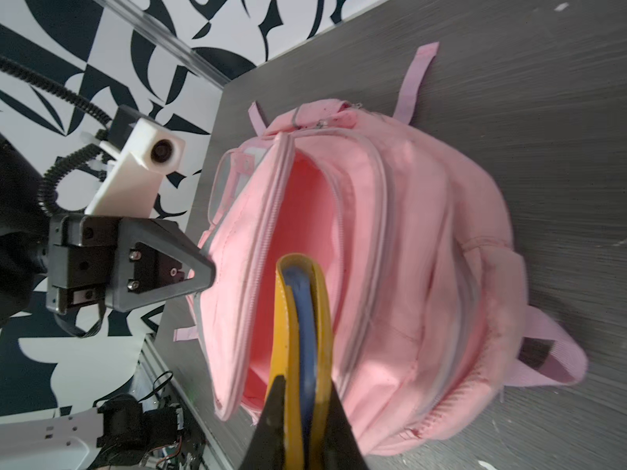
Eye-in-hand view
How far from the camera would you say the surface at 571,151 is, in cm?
The depth is 22.9cm.
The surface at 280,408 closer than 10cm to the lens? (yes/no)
yes
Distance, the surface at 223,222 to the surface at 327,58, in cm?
I get 41.6cm.
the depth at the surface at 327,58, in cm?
47.8cm, roughly.
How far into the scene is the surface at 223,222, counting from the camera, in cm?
Looks like 19.4cm.
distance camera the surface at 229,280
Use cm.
It's about 17.1cm away.
